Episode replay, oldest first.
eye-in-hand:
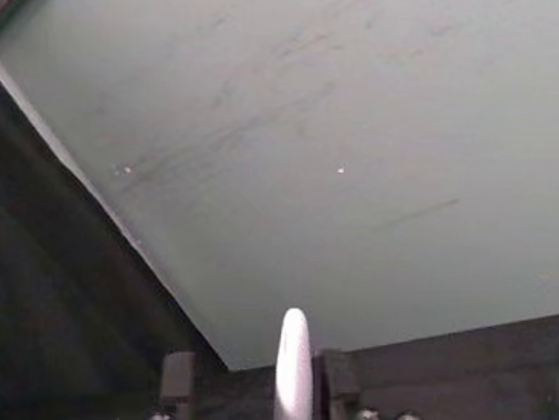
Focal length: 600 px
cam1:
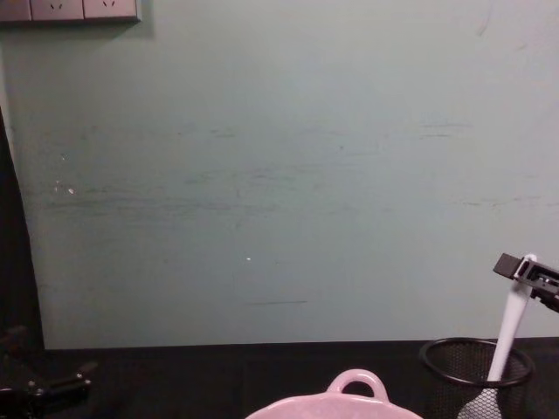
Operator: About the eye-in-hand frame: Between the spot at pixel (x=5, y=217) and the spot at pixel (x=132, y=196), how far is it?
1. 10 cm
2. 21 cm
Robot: 2
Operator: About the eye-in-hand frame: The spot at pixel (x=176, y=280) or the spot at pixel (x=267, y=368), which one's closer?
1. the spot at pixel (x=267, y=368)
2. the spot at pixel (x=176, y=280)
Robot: 1
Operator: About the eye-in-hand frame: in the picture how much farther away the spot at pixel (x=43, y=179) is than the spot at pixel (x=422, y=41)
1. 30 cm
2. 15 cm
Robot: 1
